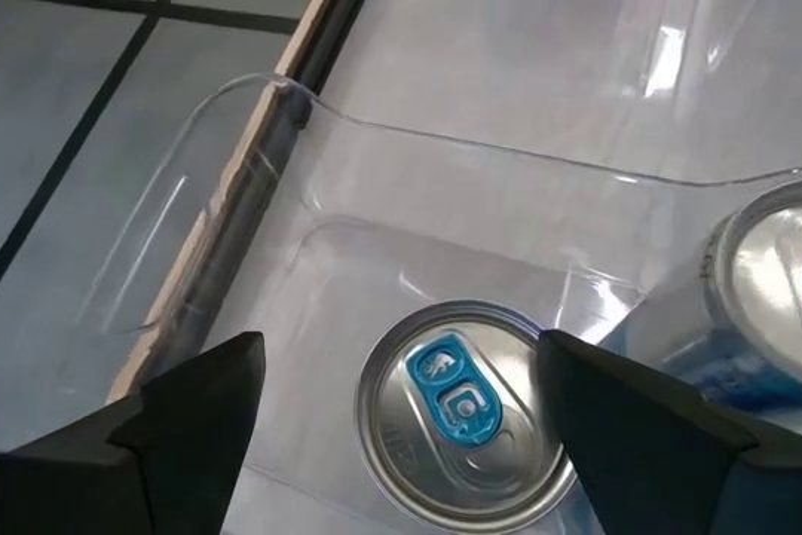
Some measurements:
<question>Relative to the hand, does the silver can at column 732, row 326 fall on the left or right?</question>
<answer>right</answer>
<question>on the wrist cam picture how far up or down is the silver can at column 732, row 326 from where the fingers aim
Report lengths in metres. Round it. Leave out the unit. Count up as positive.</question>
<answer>+0.01</answer>
